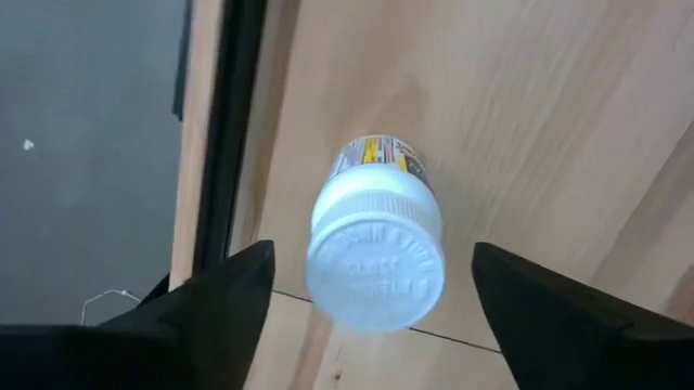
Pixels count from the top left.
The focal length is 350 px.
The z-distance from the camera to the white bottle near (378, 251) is 12 centimeters.
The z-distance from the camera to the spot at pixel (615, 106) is 17 centimeters.
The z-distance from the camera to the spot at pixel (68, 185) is 126 centimeters.
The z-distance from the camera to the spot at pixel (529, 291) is 8 centimeters.
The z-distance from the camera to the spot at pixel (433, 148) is 20 centimeters.
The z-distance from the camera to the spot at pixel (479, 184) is 20 centimeters.
